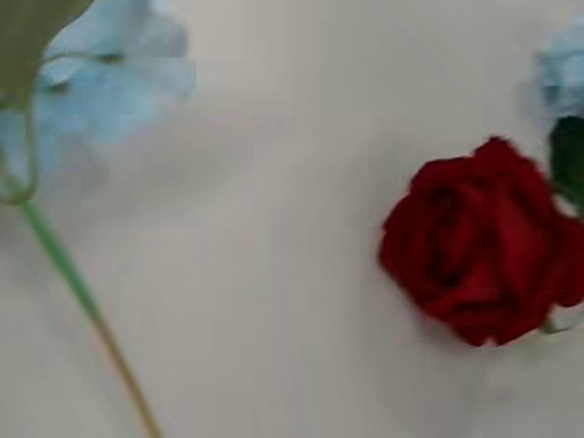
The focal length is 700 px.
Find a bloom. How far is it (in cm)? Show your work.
Position in the image: (492, 242)
Opposite edges: (420, 170), (546, 319)
Size in pixels = √((546 − 420)² + (319 − 170)²) = 195 px
Actual size ≈ 8.4 cm
Distance = focal length × actual size ÷ size in pixels = 700 × 8.4 ÷ 195 = 30.2 cm
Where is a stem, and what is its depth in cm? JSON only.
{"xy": [38, 226], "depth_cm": 24.5}
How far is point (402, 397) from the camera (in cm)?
30.3
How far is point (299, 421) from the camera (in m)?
0.272
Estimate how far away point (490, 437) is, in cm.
32.0
